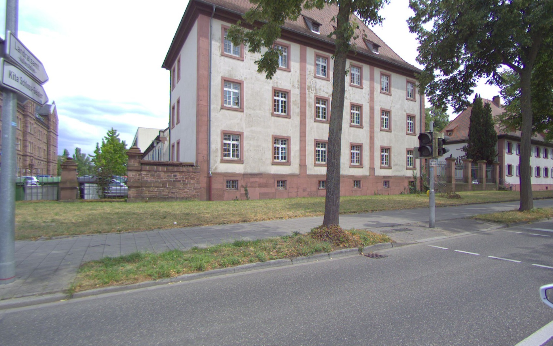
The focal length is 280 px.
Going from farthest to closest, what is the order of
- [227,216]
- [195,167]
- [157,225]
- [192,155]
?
[192,155]
[195,167]
[227,216]
[157,225]

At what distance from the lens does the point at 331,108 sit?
6.96m

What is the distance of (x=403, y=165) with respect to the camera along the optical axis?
27.7 metres

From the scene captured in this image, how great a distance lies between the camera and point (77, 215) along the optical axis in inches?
369

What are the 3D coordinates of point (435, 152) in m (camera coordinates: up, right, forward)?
(0.66, 4.87, 8.80)

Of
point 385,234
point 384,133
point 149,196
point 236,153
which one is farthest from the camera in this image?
point 384,133

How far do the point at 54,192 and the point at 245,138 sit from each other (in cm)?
1075

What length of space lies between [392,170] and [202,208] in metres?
21.0

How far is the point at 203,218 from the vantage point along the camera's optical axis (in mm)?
9164

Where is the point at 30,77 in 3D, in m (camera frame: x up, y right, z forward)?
(1.48, -3.89, 4.44)

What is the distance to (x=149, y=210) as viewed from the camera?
10.4m

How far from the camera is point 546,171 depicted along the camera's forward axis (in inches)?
1834

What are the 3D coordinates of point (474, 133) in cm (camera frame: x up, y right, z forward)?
(519, 2556, 3702)

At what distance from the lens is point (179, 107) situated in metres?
22.0

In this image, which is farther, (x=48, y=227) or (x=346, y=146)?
(x=346, y=146)

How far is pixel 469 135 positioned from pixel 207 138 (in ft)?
117

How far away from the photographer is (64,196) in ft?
45.8

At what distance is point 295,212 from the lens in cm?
1080

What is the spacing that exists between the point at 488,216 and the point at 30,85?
13.6m

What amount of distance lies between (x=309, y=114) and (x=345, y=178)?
5929 millimetres

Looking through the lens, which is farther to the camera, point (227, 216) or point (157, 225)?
point (227, 216)

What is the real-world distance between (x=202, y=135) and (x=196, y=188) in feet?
10.4
